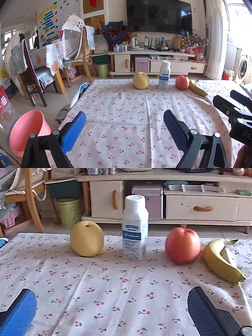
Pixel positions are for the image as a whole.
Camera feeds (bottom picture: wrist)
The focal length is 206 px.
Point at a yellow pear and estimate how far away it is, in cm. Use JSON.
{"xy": [86, 238], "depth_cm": 45.1}
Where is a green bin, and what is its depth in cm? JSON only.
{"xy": [70, 213], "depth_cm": 167.1}
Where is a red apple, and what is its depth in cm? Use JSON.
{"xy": [182, 245], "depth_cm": 39.9}
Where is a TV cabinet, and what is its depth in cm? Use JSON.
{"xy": [179, 201], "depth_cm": 139.1}
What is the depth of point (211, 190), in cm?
135.6
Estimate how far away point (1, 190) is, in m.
1.373
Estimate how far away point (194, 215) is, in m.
1.411
